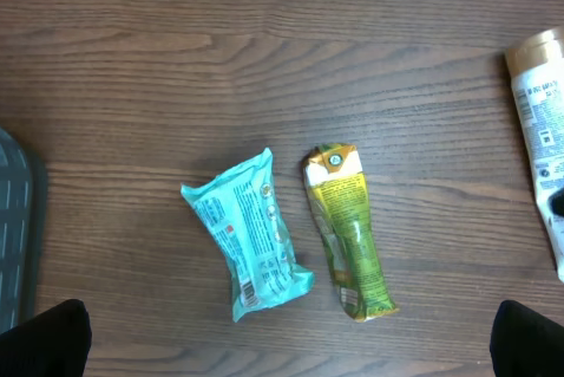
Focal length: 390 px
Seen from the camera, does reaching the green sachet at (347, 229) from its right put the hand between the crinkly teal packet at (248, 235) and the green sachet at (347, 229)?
no

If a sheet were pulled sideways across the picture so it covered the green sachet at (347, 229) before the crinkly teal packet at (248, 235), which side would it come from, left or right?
right

